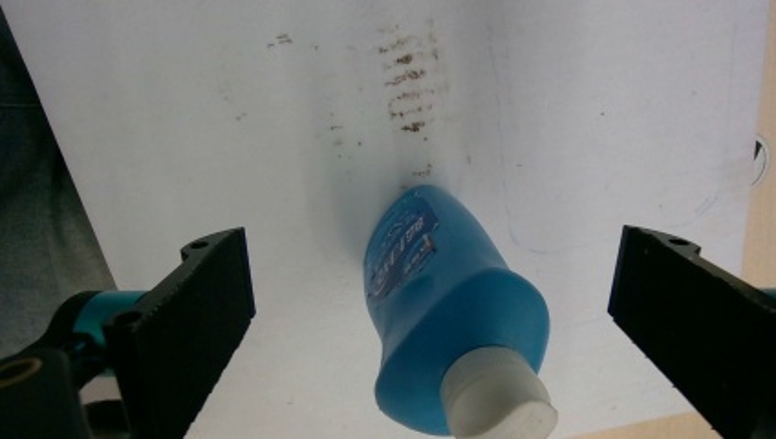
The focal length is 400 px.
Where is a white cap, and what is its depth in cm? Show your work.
Pixel: (495, 392)
Edge pixels: (441, 393), (546, 393)
Apparent size = 546 - 441 = 105 px
Physical size ~ 3.2 cm
Depth = focal length * physical size / apparent size = 400 * 3.2 / 105 = 12.2 cm
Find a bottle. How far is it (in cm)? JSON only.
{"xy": [460, 315], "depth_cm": 14.2}
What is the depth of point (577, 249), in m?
0.32
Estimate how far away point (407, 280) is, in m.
0.18
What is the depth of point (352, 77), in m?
0.27
